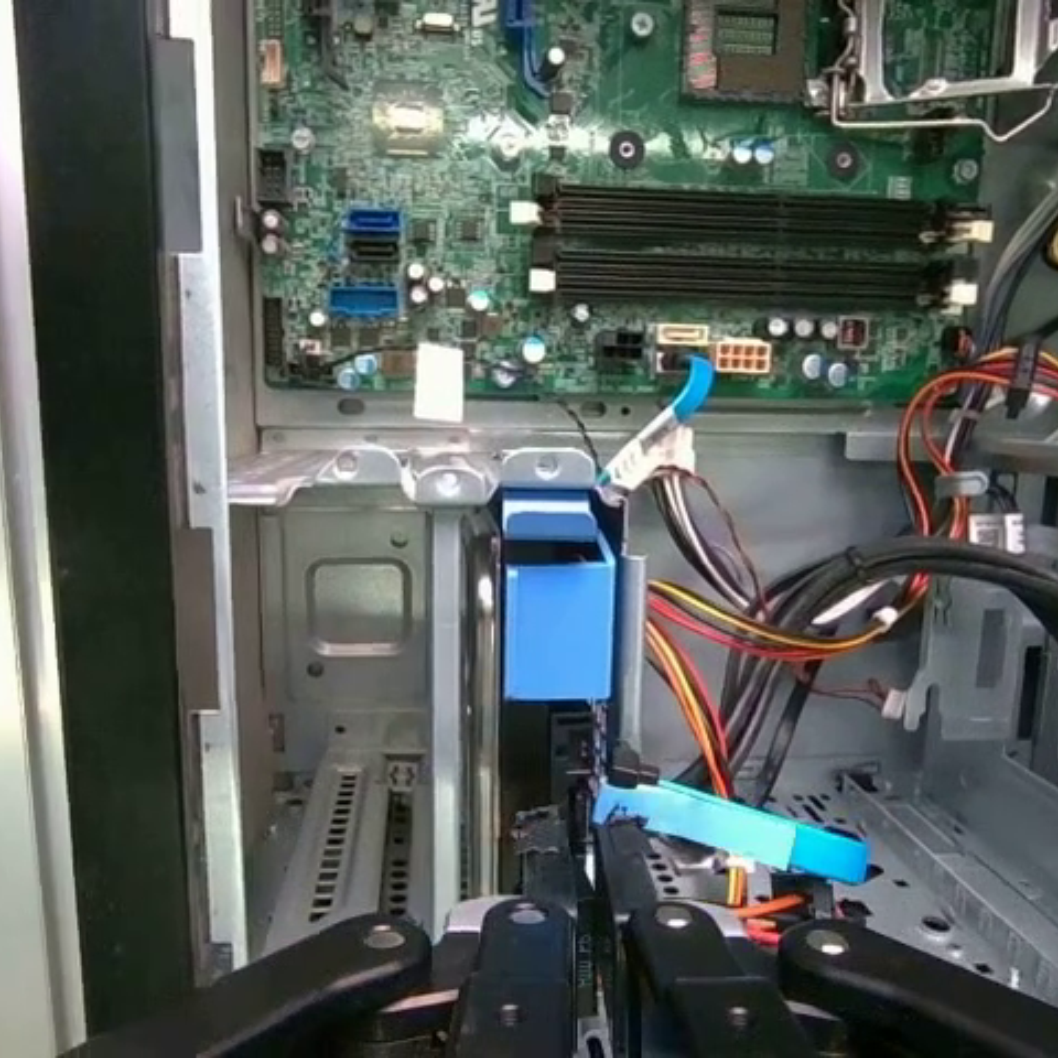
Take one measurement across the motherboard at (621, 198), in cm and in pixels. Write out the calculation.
Physical size ≈ 24.6 cm
Opposite edges: (256, 195), (971, 202)
Apparent size = sqrt((971 - 256)^2 + (202 - 195)^2) = 715 px
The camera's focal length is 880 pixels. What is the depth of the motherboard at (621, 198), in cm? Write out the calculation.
Distance from the camera = focal length * physical size / apparent size = 880 * 24.6 / 715 = 30.3 cm
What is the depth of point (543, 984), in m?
0.097
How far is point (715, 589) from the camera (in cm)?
30.3
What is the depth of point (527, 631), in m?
0.170
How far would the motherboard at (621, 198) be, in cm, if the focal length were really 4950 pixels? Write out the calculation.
Distance from the camera = focal length * physical size / apparent size = 4950 * 24.6 / 715 = 170.3 cm
